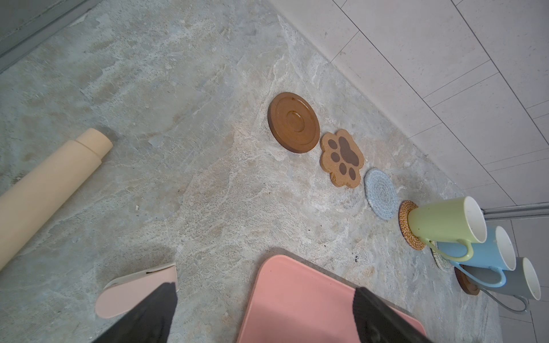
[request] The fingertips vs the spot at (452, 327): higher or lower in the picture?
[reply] higher
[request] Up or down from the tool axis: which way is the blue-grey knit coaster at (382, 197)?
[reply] down
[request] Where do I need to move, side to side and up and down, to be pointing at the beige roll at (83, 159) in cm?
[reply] left: 17.6 cm; up: 2.2 cm
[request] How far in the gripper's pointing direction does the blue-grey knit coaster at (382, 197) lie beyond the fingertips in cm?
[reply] 29.7 cm
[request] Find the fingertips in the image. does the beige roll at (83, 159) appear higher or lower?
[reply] higher
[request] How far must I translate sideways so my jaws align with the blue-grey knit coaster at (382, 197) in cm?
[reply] right: 25.3 cm
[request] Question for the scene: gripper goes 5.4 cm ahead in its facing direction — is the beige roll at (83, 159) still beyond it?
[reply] yep
